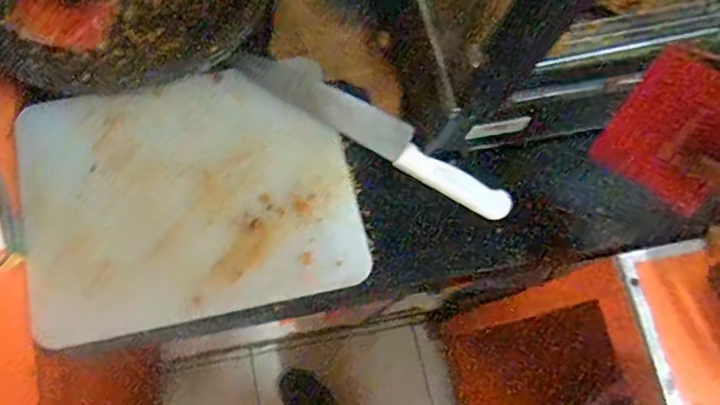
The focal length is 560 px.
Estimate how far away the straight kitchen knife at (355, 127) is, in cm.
64.9
